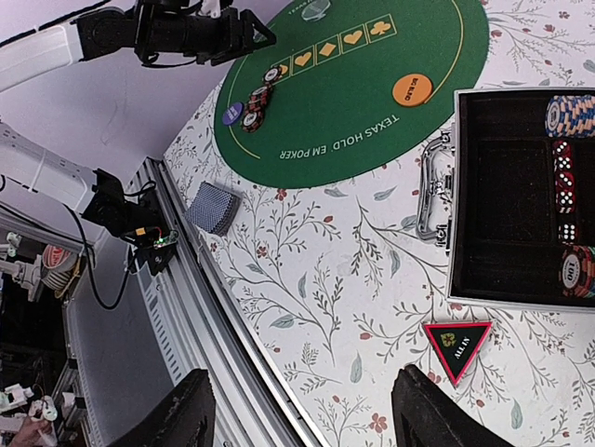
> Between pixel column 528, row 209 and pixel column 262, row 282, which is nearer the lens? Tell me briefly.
Pixel column 528, row 209 is nearer.
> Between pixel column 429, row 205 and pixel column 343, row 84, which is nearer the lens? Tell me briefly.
Pixel column 429, row 205 is nearer.
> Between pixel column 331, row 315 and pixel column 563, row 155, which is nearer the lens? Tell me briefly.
Pixel column 563, row 155 is nearer.
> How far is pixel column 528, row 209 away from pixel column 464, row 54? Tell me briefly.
They're about 208 millimetres apart.
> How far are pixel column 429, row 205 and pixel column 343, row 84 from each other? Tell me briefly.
The distance is about 215 millimetres.
